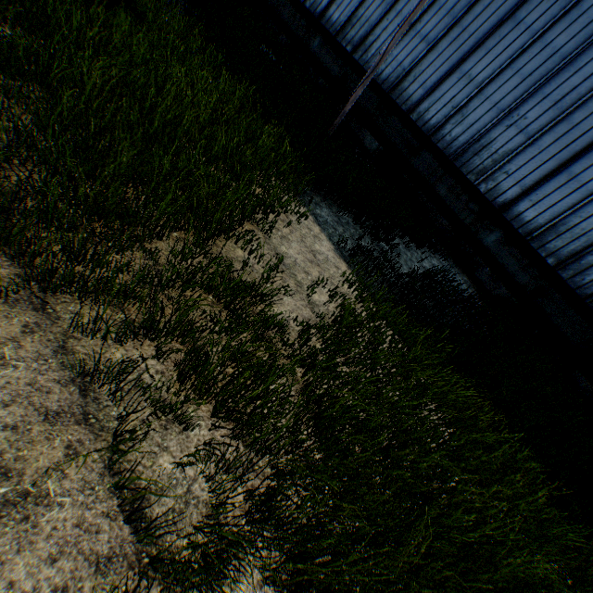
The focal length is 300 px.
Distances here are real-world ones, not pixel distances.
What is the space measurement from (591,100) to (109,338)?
15792 millimetres

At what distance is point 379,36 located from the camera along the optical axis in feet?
44.4

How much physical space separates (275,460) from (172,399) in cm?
115

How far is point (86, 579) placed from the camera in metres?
1.77

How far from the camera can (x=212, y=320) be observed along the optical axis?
3289 millimetres

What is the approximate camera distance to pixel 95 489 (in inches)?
79.4

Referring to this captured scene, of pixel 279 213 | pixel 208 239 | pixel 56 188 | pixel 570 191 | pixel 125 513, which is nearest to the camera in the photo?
pixel 125 513

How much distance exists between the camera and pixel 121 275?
3.04m

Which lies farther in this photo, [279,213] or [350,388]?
[279,213]

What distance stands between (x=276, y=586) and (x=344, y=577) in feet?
1.73

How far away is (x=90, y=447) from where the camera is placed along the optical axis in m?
2.12

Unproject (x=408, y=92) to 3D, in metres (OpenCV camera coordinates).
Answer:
(4.91, -8.98, 13.04)

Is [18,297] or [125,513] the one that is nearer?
[125,513]

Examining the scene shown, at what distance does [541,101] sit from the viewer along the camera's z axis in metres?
10.9

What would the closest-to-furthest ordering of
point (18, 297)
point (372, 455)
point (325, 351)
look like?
point (18, 297), point (372, 455), point (325, 351)

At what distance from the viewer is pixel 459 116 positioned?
39.9 ft

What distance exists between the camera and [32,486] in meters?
1.86

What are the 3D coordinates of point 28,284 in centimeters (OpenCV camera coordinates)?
(-213, -9, 236)

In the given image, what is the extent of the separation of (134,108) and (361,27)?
48.4ft

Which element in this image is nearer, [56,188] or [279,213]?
[56,188]

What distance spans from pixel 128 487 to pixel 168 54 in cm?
777

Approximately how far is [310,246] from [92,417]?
4.38 meters

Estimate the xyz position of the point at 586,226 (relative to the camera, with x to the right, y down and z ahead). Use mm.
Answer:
(10210, -2459, 10422)
